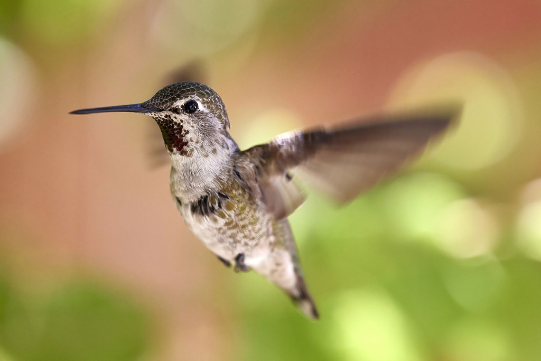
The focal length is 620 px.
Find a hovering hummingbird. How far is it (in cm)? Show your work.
Pixel: (266, 176)
Endpoints: (73, 111), (447, 125)
Apparent size = √((447 - 73)² + (125 - 111)²) = 374 px
True size ≈ 8.7 cm
Distance = focal length · true size / apparent size = 620 · 8.7 / 374 = 14.4 cm
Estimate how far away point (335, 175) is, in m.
0.144
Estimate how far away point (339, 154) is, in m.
0.136
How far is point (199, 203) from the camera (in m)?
0.145
